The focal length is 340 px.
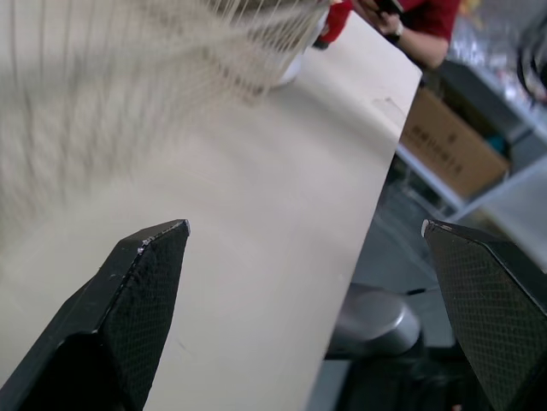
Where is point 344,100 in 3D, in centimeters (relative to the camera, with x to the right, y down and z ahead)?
(8.3, -12.5, 40.5)

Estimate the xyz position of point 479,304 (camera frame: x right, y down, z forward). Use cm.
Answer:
(4.6, 2.2, 7.5)

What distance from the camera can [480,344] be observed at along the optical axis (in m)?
0.074

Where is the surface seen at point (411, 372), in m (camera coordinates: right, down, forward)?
(0.146, 0.181, 0.358)

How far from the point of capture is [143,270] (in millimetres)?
70

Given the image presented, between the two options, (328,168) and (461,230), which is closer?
(461,230)

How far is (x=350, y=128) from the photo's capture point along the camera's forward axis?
37.4 centimetres

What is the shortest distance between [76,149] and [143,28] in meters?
0.142

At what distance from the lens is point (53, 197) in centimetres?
15.9

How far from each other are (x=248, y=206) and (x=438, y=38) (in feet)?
2.913

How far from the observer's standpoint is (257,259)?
0.676ft

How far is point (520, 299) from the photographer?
0.063 metres

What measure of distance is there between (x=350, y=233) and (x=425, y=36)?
0.811m

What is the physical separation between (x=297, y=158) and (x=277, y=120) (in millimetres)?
42

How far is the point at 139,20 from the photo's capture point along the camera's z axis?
10.67 inches

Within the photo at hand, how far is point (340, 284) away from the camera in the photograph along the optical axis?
0.234 metres

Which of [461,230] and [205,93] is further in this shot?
[205,93]

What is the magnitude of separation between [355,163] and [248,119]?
0.401 ft

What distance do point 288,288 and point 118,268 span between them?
15.0 centimetres

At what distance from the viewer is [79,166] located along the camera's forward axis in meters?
0.175

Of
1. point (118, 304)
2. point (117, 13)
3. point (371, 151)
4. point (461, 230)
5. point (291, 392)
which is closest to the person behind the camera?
point (118, 304)

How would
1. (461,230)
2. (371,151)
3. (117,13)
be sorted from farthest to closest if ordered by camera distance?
(371,151) > (117,13) > (461,230)

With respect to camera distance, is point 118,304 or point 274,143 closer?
point 118,304
